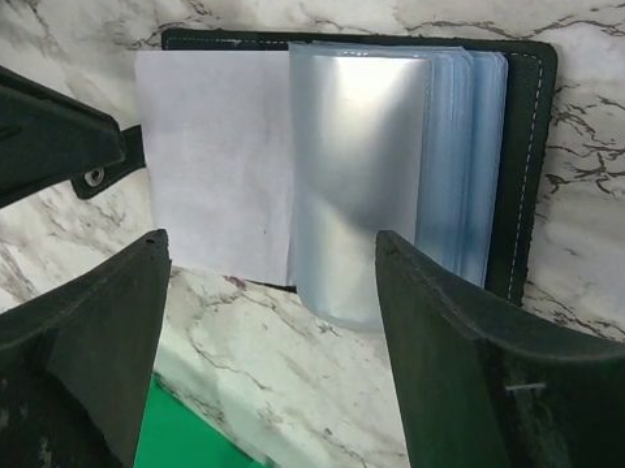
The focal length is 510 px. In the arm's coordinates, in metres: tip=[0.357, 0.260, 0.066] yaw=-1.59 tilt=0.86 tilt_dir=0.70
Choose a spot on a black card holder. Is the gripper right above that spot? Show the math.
Black card holder: pixel (534, 61)
Where the gripper would land: (322, 216)
Gap right in the picture ≈ 0.057 m
Gap up in the picture ≈ 0.050 m
Picture right, in the arm's axes = (cos(yaw), sin(yaw)) = (cos(-1.59), sin(-1.59)) = (-0.019, -1.000)
Picture up, in the arm's axes = (-sin(yaw), cos(yaw)) = (1.000, -0.019)
Move = gap right × picture right + gap up × picture up = 0.057 × (-0.019, -1.000) + 0.050 × (1.000, -0.019) = (0.049, -0.058) m
Target = tip + move = (0.357, 0.260) + (0.049, -0.058) = (0.406, 0.202) m
Length of the move = √(0.049² + (-0.058)²) = 0.076 m
Lined up (within 0.02 m)? 0.076 ≥ 0.02, so no
